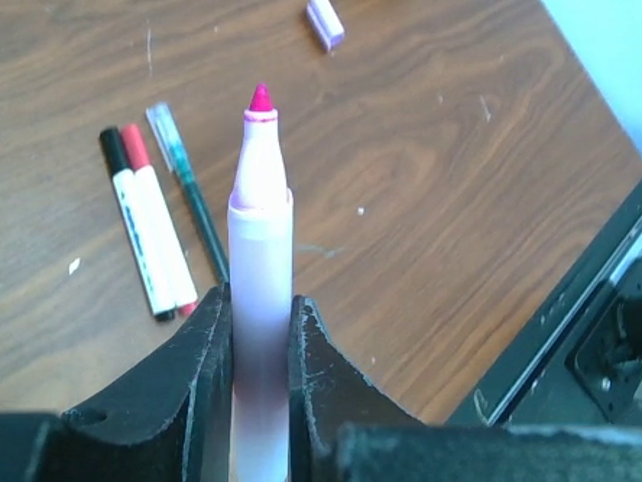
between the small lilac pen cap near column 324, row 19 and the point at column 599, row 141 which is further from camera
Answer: The point at column 599, row 141
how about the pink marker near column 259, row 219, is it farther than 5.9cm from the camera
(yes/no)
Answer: Yes
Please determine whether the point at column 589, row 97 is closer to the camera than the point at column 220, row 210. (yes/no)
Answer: No
